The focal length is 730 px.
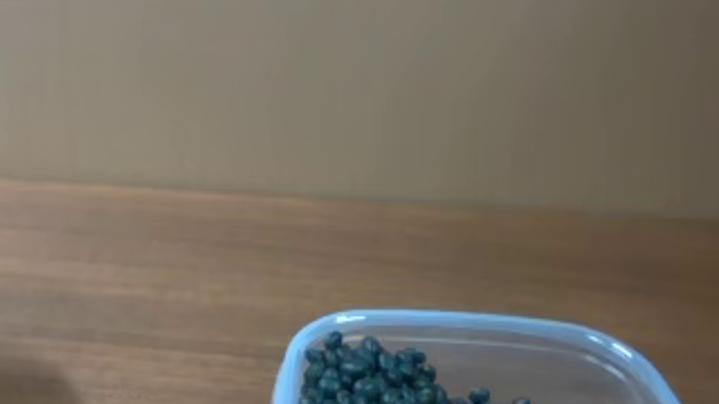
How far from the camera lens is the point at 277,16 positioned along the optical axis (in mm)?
574

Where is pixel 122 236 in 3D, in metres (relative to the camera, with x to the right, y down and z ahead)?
(-0.181, 0.026, 0.539)

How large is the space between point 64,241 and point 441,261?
28.1cm

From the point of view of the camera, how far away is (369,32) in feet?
1.907

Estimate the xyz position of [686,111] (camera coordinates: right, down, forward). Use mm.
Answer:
(262, -73, 615)

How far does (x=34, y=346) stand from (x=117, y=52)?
0.883 ft

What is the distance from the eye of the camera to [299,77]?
594mm

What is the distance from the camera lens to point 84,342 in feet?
1.364

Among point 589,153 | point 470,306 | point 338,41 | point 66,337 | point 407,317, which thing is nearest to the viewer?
point 407,317

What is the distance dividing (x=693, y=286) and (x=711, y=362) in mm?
98

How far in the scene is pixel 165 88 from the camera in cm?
59.4

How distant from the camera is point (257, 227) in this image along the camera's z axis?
1.867ft

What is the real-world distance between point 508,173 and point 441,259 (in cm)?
12.7

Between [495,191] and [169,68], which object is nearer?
[169,68]

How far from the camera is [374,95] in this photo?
0.603m

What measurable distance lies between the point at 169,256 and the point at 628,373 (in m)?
0.319

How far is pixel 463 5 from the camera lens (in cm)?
57.5

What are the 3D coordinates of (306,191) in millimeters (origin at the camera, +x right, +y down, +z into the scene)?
(-48, -9, 637)

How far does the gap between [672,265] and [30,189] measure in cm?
52.1

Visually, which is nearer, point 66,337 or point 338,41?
point 66,337

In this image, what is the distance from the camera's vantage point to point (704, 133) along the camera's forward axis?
62.4 cm

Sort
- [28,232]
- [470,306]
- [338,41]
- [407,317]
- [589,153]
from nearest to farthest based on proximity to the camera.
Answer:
[407,317]
[470,306]
[28,232]
[338,41]
[589,153]

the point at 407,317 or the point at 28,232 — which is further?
the point at 28,232
